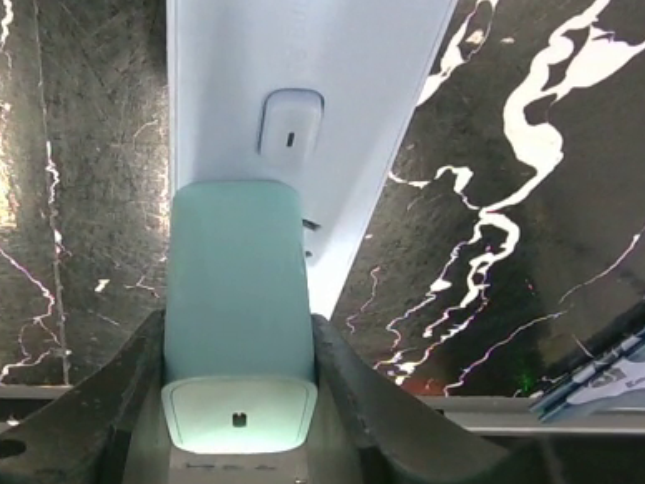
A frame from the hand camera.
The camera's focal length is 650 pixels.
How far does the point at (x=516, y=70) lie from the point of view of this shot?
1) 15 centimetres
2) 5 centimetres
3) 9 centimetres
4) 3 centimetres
1

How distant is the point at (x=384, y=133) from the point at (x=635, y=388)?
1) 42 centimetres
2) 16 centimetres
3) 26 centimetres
3

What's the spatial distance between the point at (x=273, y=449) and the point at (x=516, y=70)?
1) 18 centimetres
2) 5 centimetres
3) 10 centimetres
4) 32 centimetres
3

